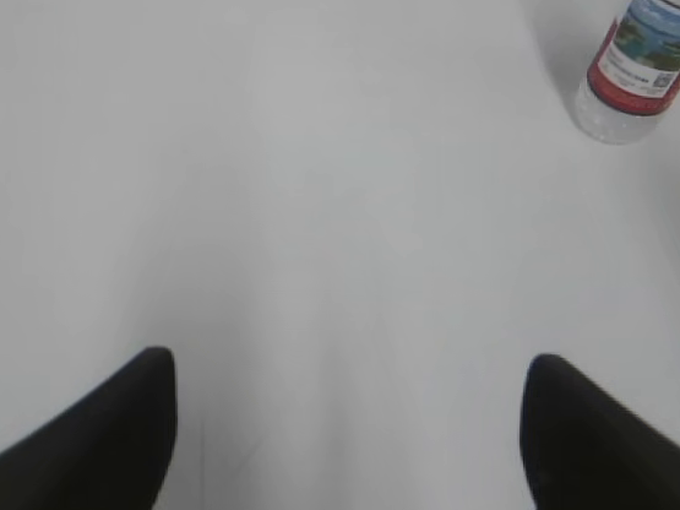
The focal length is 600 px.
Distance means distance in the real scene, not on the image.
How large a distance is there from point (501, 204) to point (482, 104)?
9.7cm

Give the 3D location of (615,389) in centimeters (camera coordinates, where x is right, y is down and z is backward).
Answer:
(15.4, 7.5, -34.3)

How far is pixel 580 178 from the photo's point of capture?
16.67 inches

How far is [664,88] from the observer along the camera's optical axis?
38.7 cm

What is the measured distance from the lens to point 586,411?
0.096 metres

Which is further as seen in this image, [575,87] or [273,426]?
[575,87]

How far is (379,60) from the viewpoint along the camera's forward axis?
19.20 inches

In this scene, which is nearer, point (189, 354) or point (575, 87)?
point (189, 354)

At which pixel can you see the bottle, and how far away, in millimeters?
[647, 57], 373 millimeters

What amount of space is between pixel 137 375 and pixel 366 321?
265mm

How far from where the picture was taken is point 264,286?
1.228 feet

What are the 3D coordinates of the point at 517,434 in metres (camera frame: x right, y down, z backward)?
(0.095, 0.096, -0.330)

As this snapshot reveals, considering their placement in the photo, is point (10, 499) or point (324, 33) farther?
point (324, 33)

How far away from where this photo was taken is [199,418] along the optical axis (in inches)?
13.08

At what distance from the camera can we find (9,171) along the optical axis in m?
0.417

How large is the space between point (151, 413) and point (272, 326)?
0.256m

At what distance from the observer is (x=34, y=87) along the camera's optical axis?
1.510 ft

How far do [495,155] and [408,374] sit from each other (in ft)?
0.597
